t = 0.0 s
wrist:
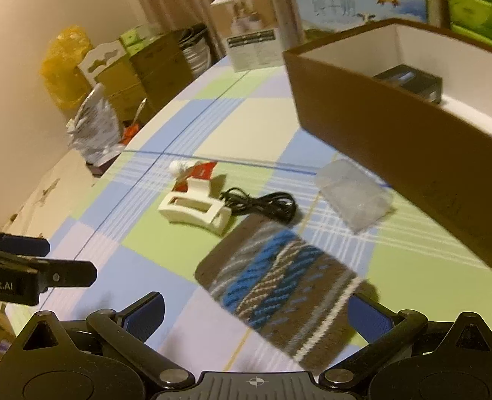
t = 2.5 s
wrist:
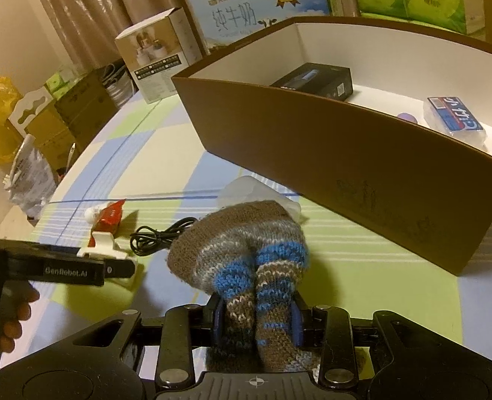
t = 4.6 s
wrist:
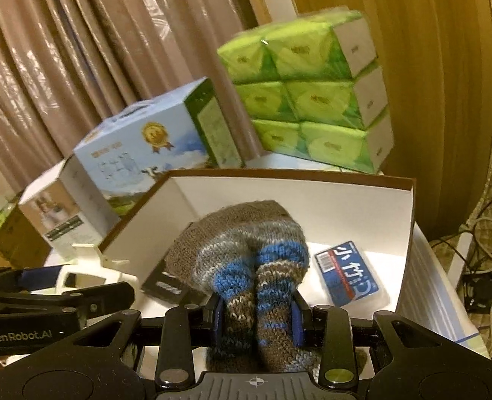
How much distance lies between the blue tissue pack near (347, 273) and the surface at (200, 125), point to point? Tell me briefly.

30.0 cm

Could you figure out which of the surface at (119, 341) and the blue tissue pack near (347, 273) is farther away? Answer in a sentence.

It's the blue tissue pack near (347, 273).

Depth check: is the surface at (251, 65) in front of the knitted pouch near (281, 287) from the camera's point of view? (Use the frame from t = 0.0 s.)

No

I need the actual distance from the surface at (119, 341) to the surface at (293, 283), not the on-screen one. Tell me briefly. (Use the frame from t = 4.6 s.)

approx 7.7 cm

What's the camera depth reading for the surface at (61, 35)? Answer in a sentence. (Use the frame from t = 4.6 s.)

I'd say 98.6 cm.

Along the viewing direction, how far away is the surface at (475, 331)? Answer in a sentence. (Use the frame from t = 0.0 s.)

The camera is 5.8 cm from the surface at (475, 331).

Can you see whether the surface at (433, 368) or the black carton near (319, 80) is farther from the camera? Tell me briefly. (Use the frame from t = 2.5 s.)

Looks like the black carton near (319, 80).

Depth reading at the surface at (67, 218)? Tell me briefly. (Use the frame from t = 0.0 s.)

44.2 cm or so.

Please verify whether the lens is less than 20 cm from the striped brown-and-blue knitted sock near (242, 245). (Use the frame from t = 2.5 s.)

Yes

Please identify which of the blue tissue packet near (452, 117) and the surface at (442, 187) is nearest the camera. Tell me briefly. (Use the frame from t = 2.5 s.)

The surface at (442, 187), I think.

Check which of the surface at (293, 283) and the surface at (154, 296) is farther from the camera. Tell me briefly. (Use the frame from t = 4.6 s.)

Farther: the surface at (154, 296)

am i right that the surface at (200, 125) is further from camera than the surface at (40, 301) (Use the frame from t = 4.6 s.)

Yes

